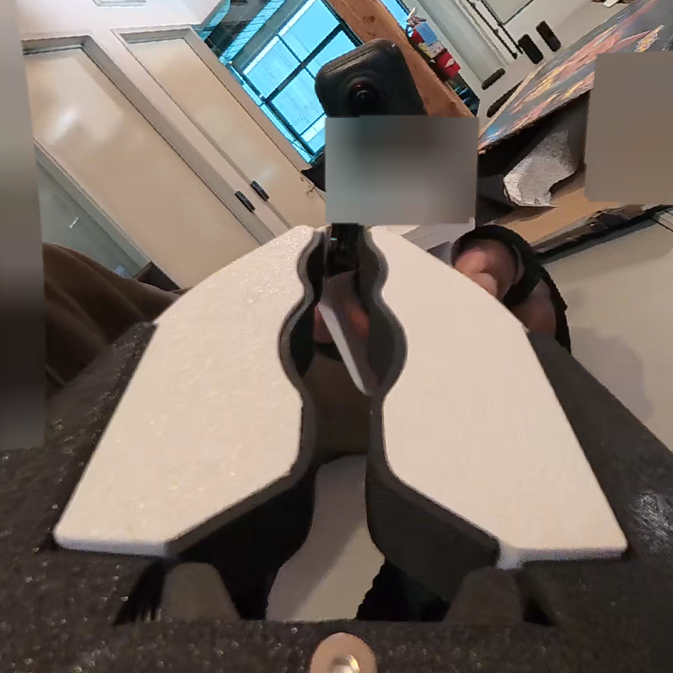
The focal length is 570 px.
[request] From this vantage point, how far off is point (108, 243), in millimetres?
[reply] ~2594 millimetres
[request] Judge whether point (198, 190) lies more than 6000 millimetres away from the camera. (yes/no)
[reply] No
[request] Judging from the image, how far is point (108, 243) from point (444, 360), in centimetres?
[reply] ~275.2 centimetres
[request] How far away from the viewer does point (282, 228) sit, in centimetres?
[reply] ~359.5 centimetres
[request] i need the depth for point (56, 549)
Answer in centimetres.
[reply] ~6.7 centimetres
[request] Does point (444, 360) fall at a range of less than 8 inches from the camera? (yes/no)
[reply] Yes
